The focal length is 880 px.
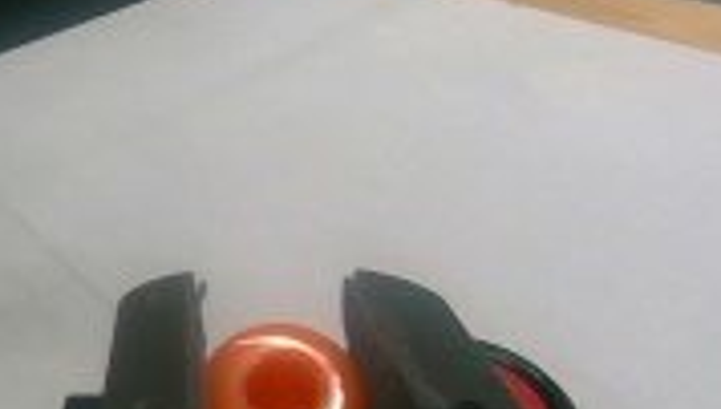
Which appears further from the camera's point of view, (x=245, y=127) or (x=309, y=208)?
(x=245, y=127)

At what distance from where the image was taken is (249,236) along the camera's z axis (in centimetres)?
33.5

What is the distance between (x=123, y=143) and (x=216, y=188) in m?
0.068

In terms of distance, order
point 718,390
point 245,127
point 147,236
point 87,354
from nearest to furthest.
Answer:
point 718,390
point 87,354
point 147,236
point 245,127

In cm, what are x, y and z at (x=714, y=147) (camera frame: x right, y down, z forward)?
(13.3, -2.0, 37.2)

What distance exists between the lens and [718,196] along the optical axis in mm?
343

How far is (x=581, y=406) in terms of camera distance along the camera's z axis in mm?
254

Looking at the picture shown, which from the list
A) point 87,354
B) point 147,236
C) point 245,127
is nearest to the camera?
point 87,354

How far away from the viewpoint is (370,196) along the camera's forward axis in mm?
356

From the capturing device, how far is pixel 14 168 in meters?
0.393

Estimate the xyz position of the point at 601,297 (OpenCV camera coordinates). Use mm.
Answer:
(75, 30, 296)

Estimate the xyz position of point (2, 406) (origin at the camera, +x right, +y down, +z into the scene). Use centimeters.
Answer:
(-11.3, 6.4, 25.9)

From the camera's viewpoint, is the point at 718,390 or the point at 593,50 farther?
the point at 593,50

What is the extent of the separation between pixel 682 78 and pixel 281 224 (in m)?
0.197

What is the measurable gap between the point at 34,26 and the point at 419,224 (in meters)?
0.373

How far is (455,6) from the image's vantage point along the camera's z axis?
51.8 cm

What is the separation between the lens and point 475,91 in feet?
1.403

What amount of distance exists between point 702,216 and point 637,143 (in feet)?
0.181

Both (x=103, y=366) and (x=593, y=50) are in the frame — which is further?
(x=593, y=50)

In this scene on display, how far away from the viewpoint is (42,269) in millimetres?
323

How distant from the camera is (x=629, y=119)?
15.58 inches

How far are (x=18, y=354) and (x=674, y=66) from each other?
316mm

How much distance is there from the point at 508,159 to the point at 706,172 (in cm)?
7.1
